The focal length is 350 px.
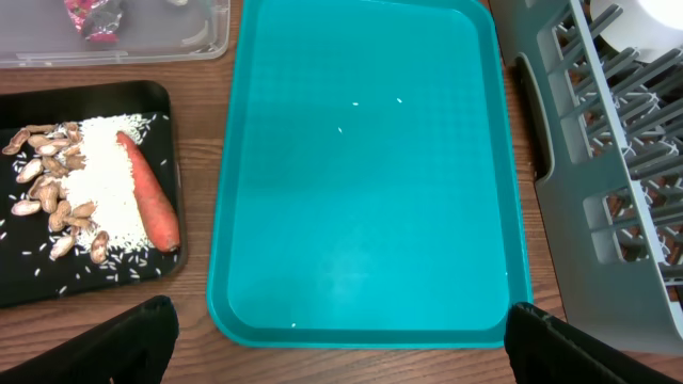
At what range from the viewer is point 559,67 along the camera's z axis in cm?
35.4

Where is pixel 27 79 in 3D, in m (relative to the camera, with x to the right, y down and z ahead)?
(-0.322, -0.116, 0.351)

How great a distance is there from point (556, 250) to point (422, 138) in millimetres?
181

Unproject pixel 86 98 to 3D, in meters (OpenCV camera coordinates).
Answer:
(-0.240, -0.089, 0.322)

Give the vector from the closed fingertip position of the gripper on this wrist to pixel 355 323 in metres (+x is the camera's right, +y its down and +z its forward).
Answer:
(0.013, 0.087, 0.223)

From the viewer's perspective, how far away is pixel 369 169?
364mm

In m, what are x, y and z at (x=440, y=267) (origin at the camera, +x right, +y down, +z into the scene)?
(0.097, 0.073, 0.343)

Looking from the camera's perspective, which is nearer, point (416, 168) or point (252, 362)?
point (252, 362)

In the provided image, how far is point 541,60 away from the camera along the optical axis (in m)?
0.373

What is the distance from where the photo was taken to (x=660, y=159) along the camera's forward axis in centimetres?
30.9

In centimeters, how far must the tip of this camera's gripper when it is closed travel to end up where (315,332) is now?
23.6

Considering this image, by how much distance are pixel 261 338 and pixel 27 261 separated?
21.6 centimetres

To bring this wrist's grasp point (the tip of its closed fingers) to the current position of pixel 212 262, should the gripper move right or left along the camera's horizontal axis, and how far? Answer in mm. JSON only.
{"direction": "left", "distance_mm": 114}

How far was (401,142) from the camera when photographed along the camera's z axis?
377mm

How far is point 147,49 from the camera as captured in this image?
369 mm

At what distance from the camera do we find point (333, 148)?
1.198ft

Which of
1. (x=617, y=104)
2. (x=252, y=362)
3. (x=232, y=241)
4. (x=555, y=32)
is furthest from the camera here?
(x=617, y=104)

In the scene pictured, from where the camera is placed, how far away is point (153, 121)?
0.351 meters

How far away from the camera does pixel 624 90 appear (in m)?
0.393

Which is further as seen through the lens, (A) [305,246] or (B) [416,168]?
(B) [416,168]

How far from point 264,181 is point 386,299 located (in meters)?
0.165

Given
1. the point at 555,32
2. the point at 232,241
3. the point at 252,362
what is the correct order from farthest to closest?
the point at 555,32 → the point at 232,241 → the point at 252,362

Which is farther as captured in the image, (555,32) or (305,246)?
(555,32)

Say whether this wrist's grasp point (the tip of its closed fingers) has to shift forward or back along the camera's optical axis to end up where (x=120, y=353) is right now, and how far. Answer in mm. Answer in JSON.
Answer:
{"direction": "back", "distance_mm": 23}

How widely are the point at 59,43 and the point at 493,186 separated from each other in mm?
485

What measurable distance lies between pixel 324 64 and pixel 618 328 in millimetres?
380

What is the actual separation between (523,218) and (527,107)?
0.140 meters
